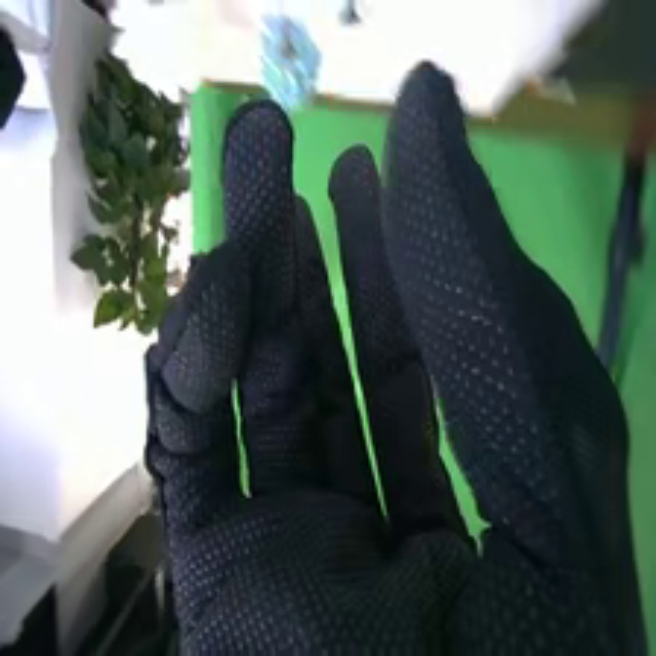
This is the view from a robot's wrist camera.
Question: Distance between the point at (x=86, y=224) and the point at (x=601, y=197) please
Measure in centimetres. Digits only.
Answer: 310

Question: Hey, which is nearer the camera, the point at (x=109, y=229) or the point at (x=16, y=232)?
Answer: point at (x=16, y=232)

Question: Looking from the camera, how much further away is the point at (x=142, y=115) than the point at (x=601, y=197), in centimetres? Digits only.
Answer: 148

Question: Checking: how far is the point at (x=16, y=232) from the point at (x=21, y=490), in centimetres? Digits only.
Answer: 107

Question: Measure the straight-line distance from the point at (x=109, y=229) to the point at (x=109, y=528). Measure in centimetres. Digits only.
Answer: 140

